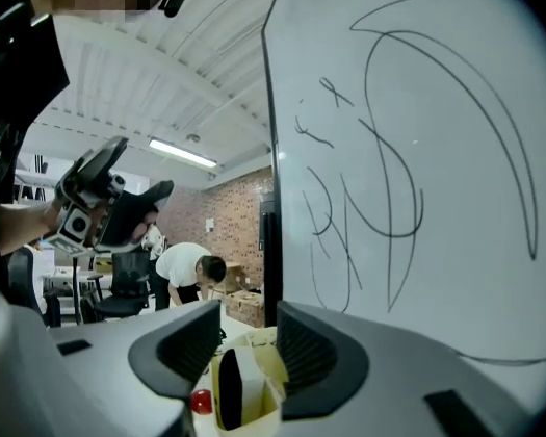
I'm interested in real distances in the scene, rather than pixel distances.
As the crow flies, the spot at pixel (192, 201) to the spot at pixel (304, 134) is 4.42 meters.
As the crow flies, the spot at pixel (386, 190) to the spot at pixel (222, 207) is 3.45 meters.
As the crow flies, the spot at pixel (366, 104) to the spot at pixel (315, 113) is 0.06 meters.
The z-distance from the camera to the spot at pixel (222, 207) is 3.32 meters.
The depth of the spot at pixel (366, 104) is 0.09 meters.
